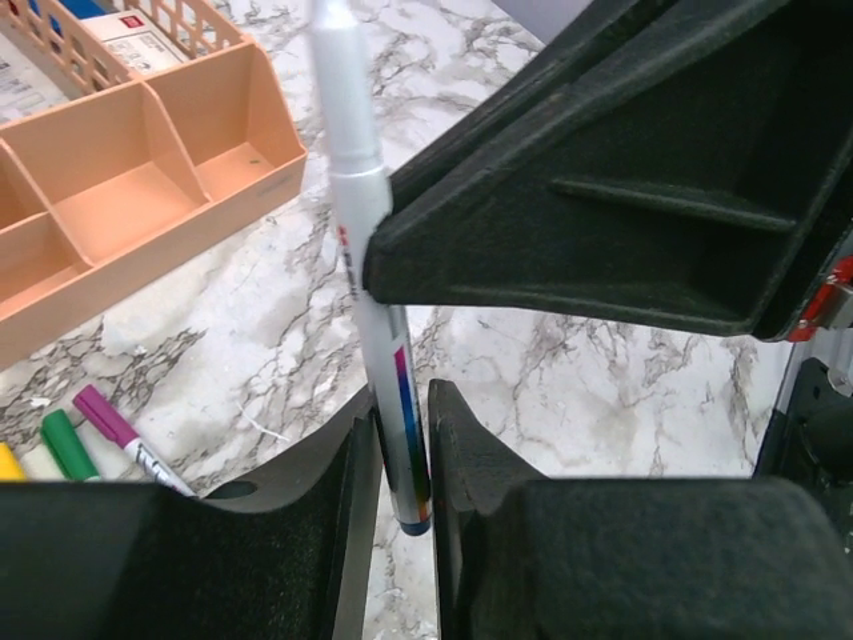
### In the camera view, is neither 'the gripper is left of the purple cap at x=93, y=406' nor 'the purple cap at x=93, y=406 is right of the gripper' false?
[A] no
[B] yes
A

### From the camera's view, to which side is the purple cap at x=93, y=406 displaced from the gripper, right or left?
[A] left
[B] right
A

